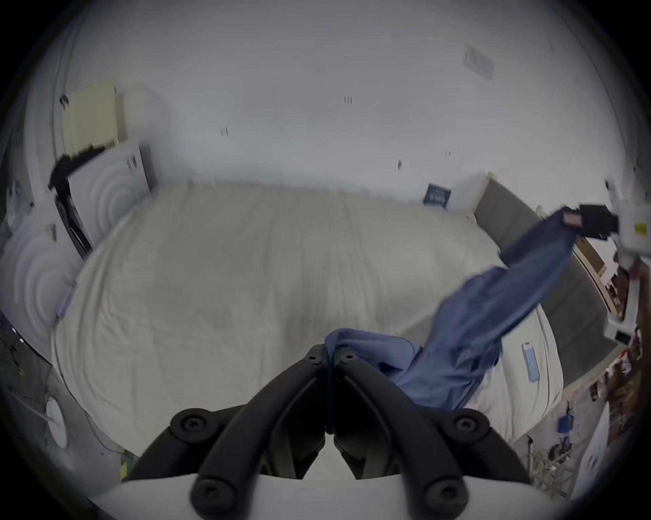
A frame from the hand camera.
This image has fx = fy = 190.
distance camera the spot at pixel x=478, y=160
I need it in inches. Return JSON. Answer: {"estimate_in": 32.9}
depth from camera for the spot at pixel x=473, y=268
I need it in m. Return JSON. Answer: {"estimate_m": 0.608}
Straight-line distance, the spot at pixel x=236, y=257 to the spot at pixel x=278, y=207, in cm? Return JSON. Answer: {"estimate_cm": 30.9}
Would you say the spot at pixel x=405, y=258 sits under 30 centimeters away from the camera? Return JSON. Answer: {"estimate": false}
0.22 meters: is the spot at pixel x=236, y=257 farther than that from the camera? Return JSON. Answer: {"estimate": true}
